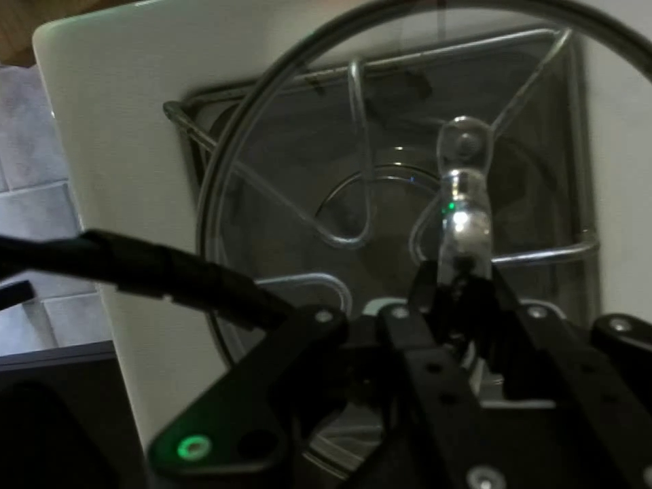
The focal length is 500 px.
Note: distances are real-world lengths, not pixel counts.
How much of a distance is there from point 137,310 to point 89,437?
1.093 feet

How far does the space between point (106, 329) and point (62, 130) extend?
1168 millimetres

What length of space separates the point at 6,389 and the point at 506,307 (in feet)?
2.017

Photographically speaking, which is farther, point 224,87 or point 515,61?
point 224,87

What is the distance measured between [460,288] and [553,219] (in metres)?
0.148

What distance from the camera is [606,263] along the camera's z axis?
0.259m

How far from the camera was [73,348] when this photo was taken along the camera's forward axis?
59.7 cm

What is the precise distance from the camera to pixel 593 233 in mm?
254

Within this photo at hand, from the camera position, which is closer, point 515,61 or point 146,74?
point 515,61

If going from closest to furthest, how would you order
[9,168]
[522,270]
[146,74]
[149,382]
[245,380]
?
[245,380]
[522,270]
[146,74]
[149,382]
[9,168]

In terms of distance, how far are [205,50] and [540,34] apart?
176 mm

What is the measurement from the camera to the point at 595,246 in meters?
0.231

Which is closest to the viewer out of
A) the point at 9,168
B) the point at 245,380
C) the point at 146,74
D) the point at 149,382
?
the point at 245,380

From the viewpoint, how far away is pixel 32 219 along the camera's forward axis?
136.3 centimetres

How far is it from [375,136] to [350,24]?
8.0 cm

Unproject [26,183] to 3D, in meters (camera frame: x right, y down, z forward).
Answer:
(-0.764, -0.156, 1.343)

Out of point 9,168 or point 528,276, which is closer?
point 528,276

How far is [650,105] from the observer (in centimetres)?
23.9

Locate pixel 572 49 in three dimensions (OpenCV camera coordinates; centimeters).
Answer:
(12.3, -9.7, 24.0)

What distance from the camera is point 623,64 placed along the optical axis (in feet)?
0.780

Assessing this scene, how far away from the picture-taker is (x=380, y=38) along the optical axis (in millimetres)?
257

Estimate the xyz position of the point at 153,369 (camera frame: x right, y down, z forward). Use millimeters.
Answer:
(-109, 80, 325)

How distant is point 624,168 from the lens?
0.248 m
